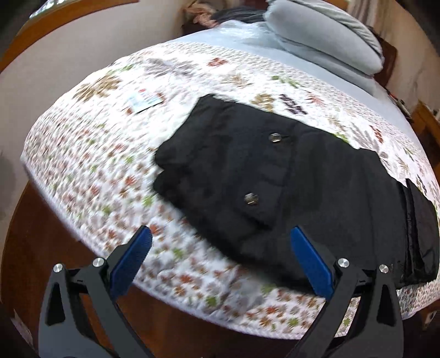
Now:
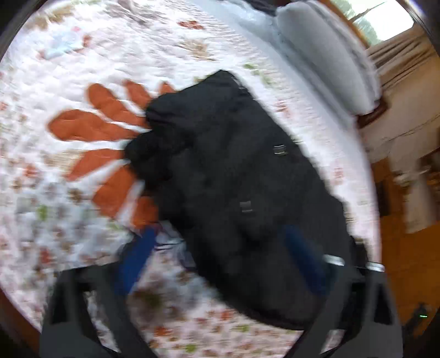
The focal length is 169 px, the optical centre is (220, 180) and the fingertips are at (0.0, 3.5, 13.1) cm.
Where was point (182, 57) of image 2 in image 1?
[232, 90]
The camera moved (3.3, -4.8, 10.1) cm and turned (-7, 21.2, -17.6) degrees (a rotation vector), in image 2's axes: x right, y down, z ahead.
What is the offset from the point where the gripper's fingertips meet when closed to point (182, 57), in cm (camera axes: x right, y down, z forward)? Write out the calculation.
Same point in image 1: (232, 90)
Lens distortion: too large to triangulate
Depth by eye ≈ 21.0 cm
Right of the camera ≈ -6.1 cm
Down from the camera ≈ -19.3 cm
Offset = (right, down, depth) − fingertips = (-6.1, -19.3, 21.0) − (0.0, 3.5, 13.1) = (-6.1, -22.8, 7.9) cm
Between the fingers? no
